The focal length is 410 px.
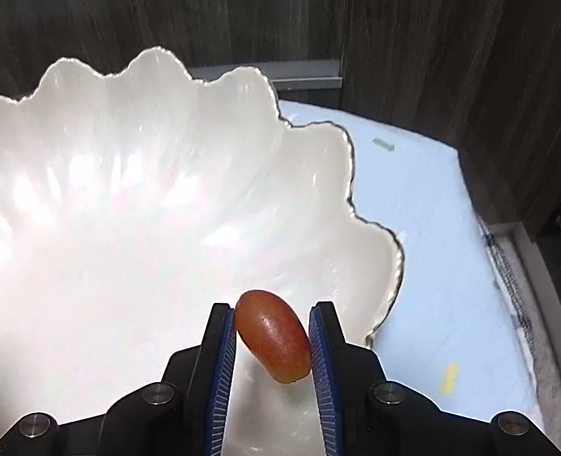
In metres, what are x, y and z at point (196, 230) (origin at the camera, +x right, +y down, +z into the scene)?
(-0.046, 0.002, 0.223)

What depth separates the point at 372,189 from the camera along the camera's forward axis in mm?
236

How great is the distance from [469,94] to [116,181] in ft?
1.383

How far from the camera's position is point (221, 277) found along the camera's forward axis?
0.684 ft

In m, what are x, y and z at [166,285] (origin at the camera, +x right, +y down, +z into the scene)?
(-0.058, 0.030, 0.208)

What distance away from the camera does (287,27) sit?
37.7 centimetres

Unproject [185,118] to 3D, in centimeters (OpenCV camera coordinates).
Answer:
(-5.3, -6.1, 22.2)

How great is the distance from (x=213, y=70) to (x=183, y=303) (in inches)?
11.41

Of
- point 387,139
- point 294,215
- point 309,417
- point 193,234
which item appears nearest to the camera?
point 309,417

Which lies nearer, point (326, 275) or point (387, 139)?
point (326, 275)

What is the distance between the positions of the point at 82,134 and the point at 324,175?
0.494 ft

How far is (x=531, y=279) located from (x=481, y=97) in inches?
16.49

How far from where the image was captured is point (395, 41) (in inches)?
15.57

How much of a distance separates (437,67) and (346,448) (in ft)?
1.482

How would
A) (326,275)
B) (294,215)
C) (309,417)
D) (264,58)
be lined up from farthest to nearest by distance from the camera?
(264,58) → (294,215) → (326,275) → (309,417)

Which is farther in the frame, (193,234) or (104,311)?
(193,234)

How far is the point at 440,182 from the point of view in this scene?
0.233 meters

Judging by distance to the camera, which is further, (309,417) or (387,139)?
(387,139)

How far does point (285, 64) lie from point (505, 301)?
327 millimetres

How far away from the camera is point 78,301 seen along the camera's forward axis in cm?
20.0

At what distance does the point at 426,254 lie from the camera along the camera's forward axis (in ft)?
0.686

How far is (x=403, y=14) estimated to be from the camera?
367 millimetres

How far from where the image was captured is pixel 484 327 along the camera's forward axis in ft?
0.599
